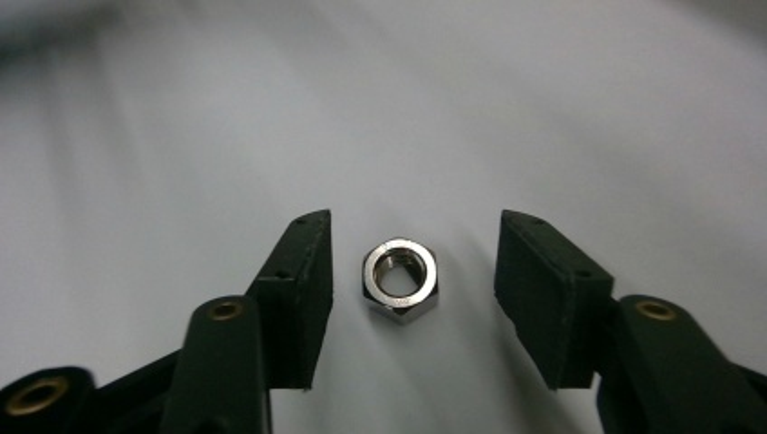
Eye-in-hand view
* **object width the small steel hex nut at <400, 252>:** 2 cm
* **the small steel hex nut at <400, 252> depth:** 12 cm
